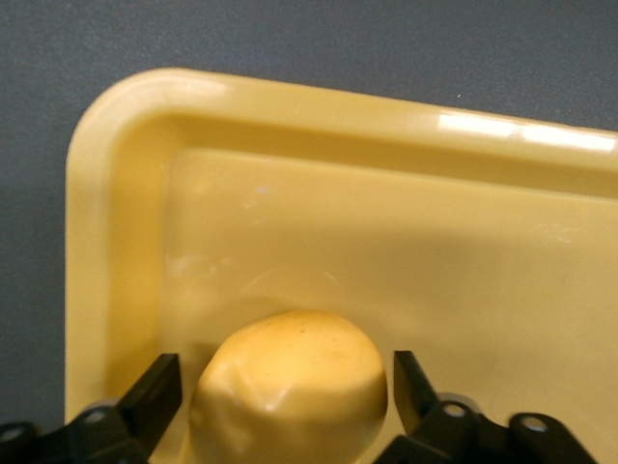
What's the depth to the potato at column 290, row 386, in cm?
12.6 cm.
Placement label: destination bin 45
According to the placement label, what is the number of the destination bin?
Bin 45
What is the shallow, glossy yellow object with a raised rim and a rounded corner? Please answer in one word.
Tray
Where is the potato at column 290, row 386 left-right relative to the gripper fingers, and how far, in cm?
Estimate: 0.3 cm right.
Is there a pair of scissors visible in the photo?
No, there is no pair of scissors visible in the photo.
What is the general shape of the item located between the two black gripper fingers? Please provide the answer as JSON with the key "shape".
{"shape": "rounded"}
